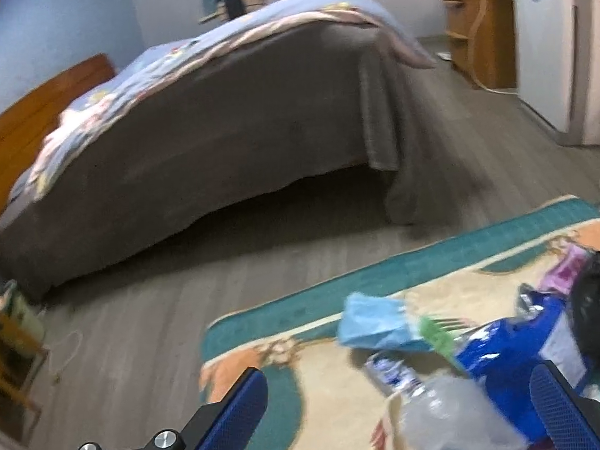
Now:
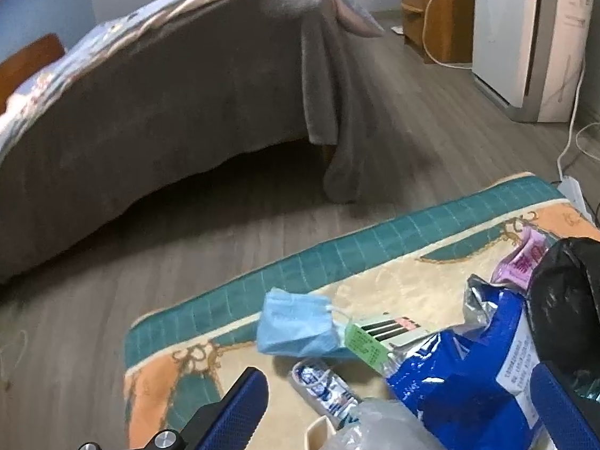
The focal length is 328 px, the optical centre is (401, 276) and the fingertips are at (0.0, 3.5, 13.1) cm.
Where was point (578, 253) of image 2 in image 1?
out of view
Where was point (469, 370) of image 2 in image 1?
[520, 347]
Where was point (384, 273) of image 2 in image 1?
[447, 282]
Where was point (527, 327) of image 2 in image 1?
[567, 321]
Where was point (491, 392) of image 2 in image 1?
[536, 362]
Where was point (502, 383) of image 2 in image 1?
[545, 355]
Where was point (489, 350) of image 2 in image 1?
[536, 332]
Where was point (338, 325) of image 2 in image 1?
[410, 323]
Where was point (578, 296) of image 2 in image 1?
out of view
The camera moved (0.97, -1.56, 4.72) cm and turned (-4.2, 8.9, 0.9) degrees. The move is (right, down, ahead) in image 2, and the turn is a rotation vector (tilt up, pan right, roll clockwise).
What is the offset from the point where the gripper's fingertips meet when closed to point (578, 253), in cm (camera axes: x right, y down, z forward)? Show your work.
Match in image 1: out of view, so can't triangulate
Depth by eye: about 21.8 cm
Right of the camera: about 13.2 cm
Down from the camera: about -1.7 cm
Offset = (right, down, depth) - fingertips = (13.2, -1.7, 21.8) - (0.0, 3.5, 13.1) = (13.2, -5.2, 8.7) cm
Between the fingers? no
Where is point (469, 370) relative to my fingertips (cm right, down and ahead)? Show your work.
Match in image 1: (520, 347)
Lens distortion: small
Without the rotation = (520, 347) rotated by (4.2, -8.9, -0.9) degrees = (465, 318)
Disparity in y = 318 - 370 = -52 px
Pixels from centre = 318 - 276 = 42 px
Depth = (focal length * move down - pixels from centre * move ahead) / disparity = (328 * (-1.56) - 42 * 4.72) / (-52) = (-511.68 - 198.24) / (-52) = -709.92 / (-52) = 13.7 cm
Right of the camera: about 3.0 cm
Down from the camera: about 4.1 cm
Offset = (right, down, depth) - fingertips = (3.0, 4.1, 13.7) - (0.0, 3.5, 13.1) = (3.0, 0.6, 0.6) cm
Between the fingers? maybe
